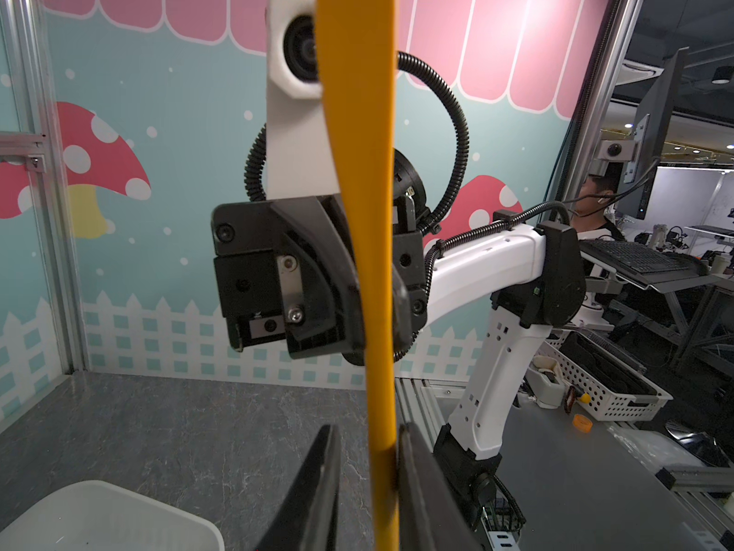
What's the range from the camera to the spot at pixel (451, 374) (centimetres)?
81.1 cm

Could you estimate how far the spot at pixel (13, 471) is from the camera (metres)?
0.465 m

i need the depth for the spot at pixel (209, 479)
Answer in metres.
0.499 m

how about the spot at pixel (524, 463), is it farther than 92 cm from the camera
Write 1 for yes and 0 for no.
0

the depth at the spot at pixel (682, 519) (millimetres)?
559 mm

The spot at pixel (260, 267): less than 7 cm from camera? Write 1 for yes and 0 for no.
0

